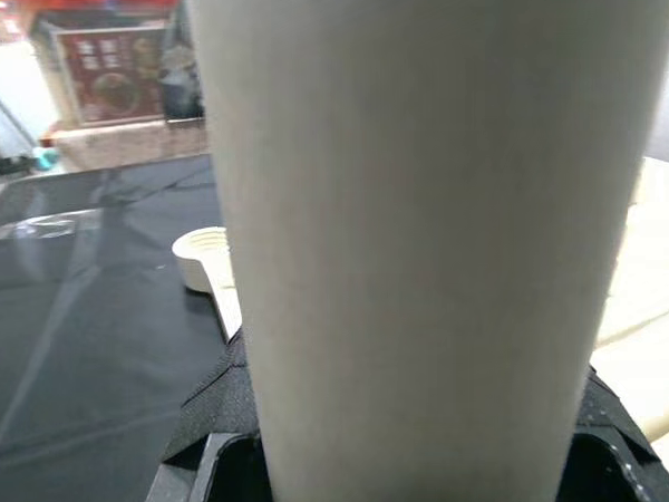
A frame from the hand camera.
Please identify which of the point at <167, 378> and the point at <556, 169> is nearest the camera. The point at <556, 169>.
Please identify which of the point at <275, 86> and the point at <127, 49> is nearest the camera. The point at <275, 86>.
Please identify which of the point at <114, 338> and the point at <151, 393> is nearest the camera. The point at <151, 393>.
